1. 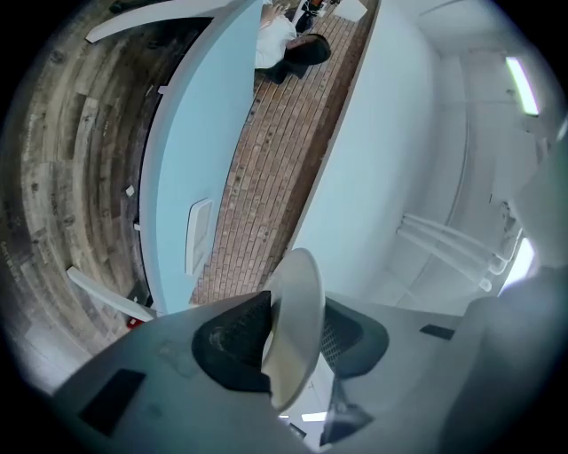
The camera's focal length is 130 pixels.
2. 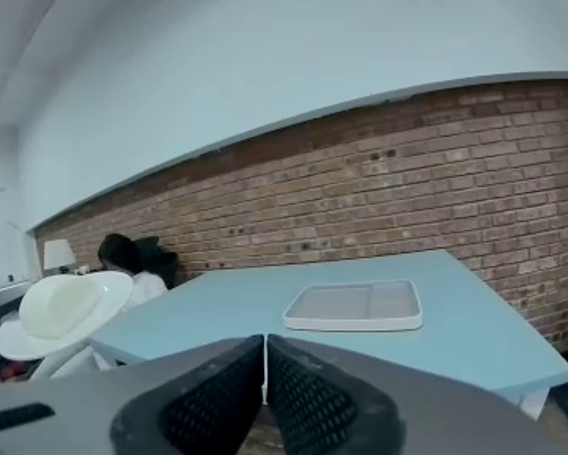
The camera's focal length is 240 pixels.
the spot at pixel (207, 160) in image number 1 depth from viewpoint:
43 centimeters
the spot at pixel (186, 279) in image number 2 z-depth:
144 centimeters
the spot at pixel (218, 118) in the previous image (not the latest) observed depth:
38 centimeters
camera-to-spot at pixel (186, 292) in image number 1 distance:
52 centimeters
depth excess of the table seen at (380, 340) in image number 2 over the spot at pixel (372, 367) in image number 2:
36 centimeters
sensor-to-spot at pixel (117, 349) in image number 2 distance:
53 centimeters
